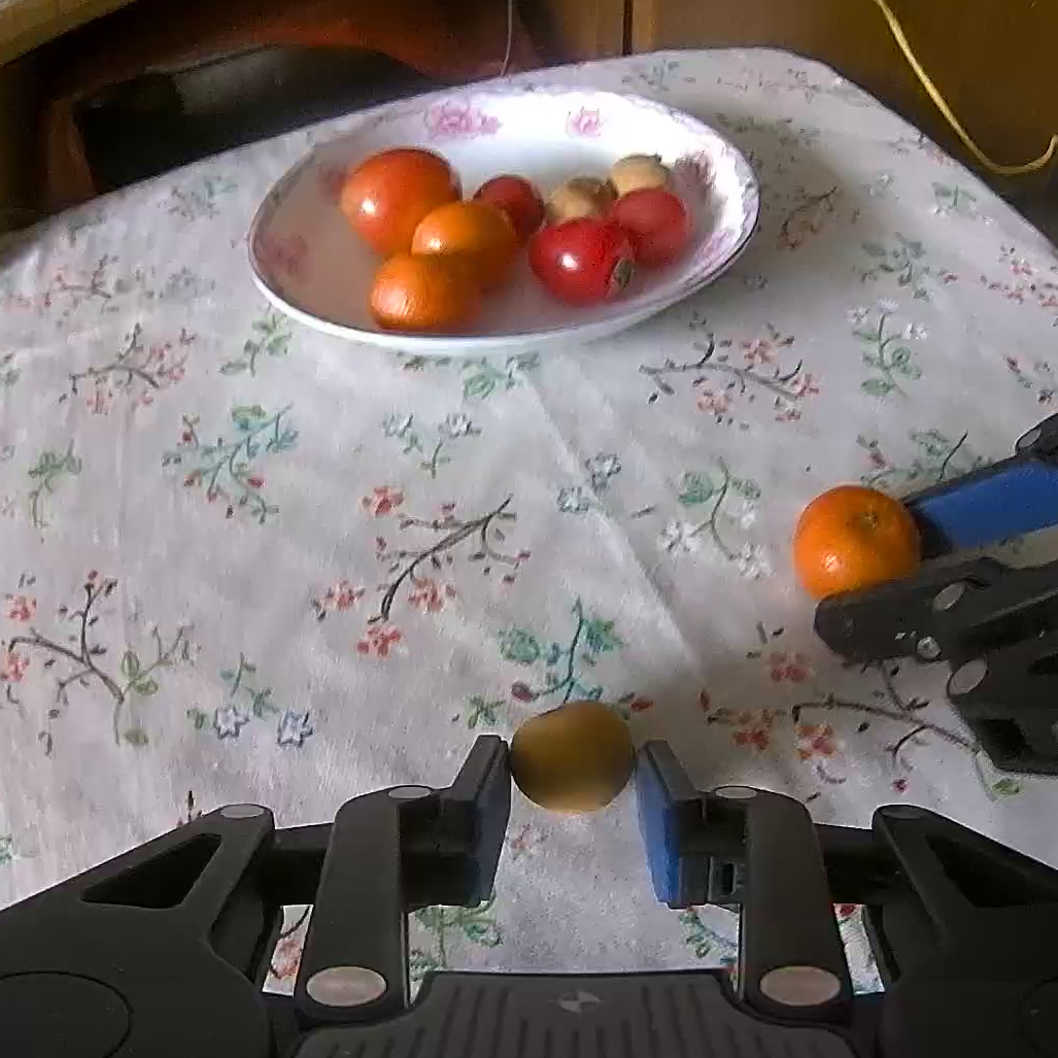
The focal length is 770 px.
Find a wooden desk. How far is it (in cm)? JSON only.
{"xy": [66, 41], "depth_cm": 34.2}
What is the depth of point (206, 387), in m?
0.242
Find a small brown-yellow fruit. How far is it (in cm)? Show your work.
Position in the image: (573, 757)
Edge pixels: (572, 702), (572, 813)
Apparent size = 813 - 702 = 111 px
Real size: about 2.3 cm
Depth = focal length * real size / apparent size = 770 * 2.3 / 111 = 16.0 cm
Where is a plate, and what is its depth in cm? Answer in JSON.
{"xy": [313, 247], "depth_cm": 25.8}
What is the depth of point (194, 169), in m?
0.344
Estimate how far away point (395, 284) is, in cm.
21.3
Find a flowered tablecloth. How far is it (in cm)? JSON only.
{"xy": [169, 525], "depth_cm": 21.1}
